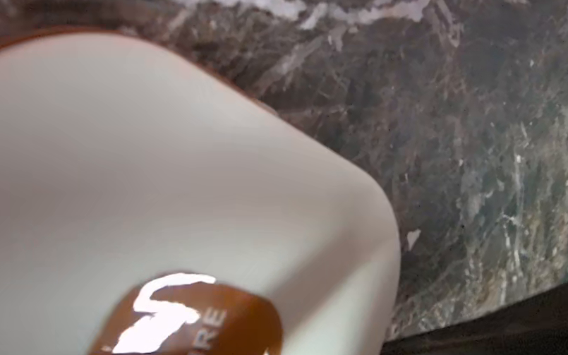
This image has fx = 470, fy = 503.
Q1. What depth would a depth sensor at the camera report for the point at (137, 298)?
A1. 9 cm

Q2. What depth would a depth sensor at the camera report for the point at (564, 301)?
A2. 12 cm

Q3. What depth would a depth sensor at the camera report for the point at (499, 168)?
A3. 21 cm

